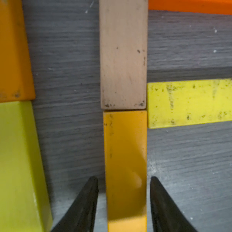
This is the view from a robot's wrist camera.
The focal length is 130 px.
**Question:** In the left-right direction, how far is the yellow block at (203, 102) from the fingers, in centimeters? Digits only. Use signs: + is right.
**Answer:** 5.8

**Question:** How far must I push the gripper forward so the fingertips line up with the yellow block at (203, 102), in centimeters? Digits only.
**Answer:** 2.2

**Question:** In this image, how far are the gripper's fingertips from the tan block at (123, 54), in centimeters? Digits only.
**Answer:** 8.5

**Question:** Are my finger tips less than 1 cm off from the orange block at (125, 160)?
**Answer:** Nope.

